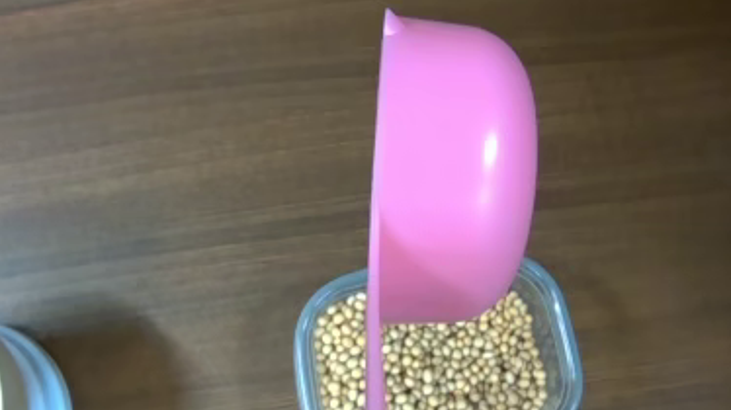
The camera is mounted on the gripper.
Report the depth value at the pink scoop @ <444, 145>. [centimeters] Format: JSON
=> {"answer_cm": 9.7}
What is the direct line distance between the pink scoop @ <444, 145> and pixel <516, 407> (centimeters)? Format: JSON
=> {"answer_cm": 31.7}
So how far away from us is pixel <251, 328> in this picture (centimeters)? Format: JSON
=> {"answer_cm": 44.0}
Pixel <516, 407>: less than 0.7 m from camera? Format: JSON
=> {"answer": true}
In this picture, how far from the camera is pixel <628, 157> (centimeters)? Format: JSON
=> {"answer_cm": 47.1}
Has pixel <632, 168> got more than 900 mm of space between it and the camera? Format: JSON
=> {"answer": false}
